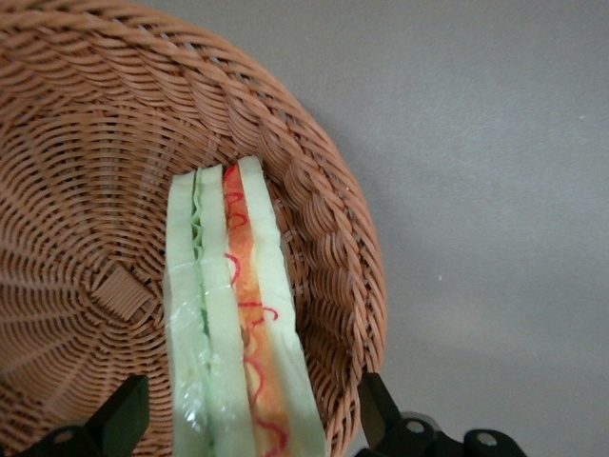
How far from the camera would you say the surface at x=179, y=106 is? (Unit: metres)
I'd say 0.188 m.
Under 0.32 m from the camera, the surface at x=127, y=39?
yes
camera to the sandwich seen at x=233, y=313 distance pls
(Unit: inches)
About 5.5 in.
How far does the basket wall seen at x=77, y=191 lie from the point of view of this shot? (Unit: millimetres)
Approximately 204 mm.
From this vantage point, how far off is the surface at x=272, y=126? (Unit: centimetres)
Approximately 15.9 cm.
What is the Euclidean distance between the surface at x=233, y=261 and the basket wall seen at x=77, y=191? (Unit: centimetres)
Best guess: 11.7 cm.
